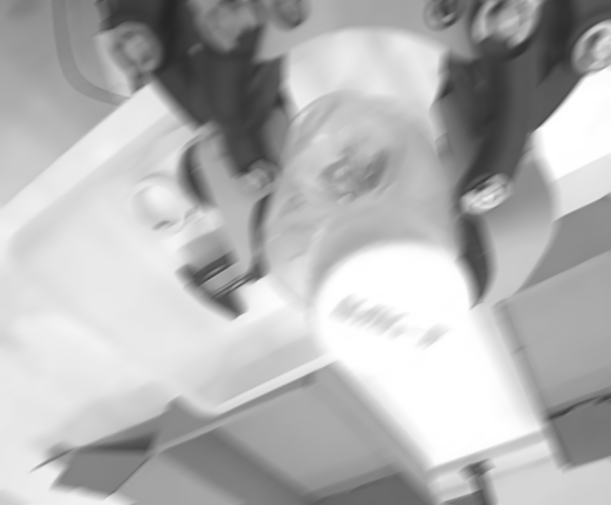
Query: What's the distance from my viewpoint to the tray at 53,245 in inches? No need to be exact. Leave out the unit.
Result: 11
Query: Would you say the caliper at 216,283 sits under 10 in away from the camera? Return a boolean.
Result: False
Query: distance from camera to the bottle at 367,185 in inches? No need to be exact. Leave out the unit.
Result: 4
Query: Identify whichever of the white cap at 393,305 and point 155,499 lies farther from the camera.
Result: point 155,499
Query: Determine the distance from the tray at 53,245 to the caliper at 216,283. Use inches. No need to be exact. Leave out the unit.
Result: 5
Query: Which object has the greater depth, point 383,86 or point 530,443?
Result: point 530,443
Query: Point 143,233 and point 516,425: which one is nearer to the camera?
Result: point 143,233
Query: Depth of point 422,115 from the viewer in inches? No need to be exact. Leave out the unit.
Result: 11
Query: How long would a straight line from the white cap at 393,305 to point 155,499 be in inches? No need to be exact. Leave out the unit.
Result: 27
